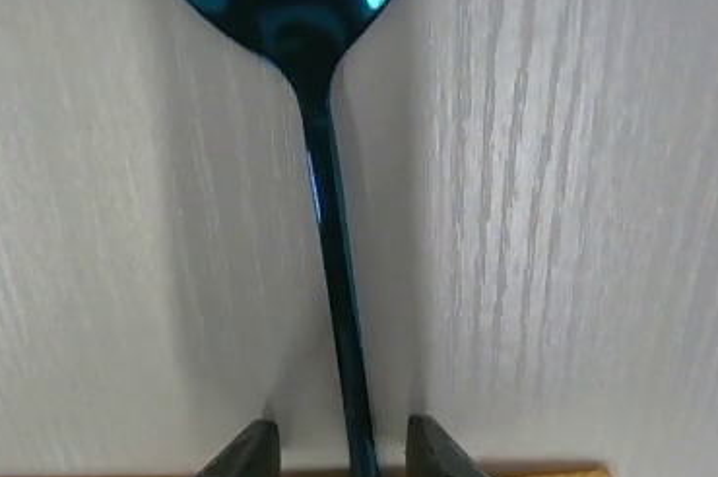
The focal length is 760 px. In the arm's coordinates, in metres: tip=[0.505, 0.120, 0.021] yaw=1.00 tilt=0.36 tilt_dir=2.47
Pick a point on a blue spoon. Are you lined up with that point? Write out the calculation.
Blue spoon: at (321, 181)
Where the gripper would land: (339, 425)
Gap right in the image ≈ -0.003 m
Gap up in the image ≈ 0.051 m
Image right, in the arm's axes = (cos(yaw), sin(yaw)) = (cos(1.00), sin(1.00)) = (0.540, 0.841)
Image up, in the arm's axes = (-sin(yaw), cos(yaw)) = (-0.841, 0.540)
Move = gap right * image right + gap up * image up = -0.003 * (0.540, 0.841) + 0.051 * (-0.841, 0.540) = (-0.045, 0.025) m
Target = tip + move = (0.505, 0.120) + (-0.045, 0.025) = (0.460, 0.145) m
Length of the move = sqrt((-0.045)^2 + 0.025^2) = 0.051 m
Lined up (within 0.02 m)? 0.051 >= 0.02, so no
